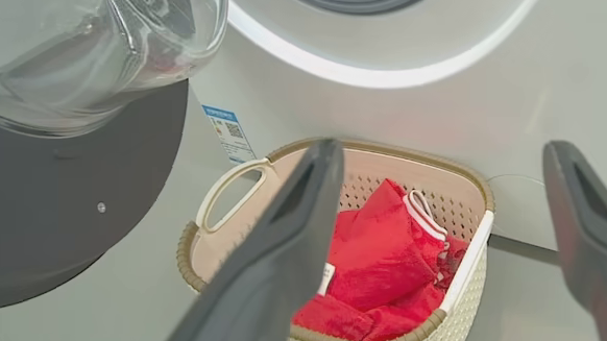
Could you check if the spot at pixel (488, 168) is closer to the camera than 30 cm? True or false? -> False.
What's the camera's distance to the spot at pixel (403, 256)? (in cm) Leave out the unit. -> 52.7
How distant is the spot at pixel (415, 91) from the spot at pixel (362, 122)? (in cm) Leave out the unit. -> 9.0
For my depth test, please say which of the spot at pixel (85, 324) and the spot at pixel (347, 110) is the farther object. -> spot at pixel (85, 324)
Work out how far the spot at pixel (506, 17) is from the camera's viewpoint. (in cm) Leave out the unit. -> 42.8
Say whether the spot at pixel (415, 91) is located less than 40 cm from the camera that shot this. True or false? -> False.
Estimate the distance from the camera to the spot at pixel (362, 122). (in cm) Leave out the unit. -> 58.6
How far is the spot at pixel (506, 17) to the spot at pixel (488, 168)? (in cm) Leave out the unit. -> 17.1
